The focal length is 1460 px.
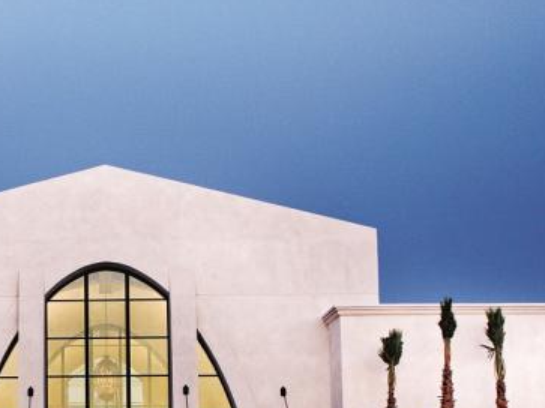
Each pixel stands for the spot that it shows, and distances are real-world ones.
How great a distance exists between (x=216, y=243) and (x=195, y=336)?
3395mm

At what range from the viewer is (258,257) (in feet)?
165

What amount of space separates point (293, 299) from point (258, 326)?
4.95 ft

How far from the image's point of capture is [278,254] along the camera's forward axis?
165ft

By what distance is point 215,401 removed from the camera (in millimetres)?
49673

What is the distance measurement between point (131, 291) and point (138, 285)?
36cm

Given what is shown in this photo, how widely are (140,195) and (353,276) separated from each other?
7.77 metres

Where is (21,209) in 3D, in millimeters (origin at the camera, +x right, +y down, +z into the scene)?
(-8606, 177, 49767)

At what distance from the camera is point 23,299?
48778 millimetres

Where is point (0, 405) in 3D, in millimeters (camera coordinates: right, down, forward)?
(-9185, 6892, 48852)

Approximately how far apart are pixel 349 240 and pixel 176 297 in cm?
628

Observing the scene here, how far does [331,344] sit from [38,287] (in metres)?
9.99

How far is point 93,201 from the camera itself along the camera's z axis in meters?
50.2

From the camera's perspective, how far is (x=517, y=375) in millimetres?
47450

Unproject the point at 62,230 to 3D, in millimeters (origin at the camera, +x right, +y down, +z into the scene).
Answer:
(-7192, 904, 49795)

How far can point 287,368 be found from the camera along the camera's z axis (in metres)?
49.6

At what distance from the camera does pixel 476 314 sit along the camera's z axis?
157 ft

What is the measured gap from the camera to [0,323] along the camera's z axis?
48799mm
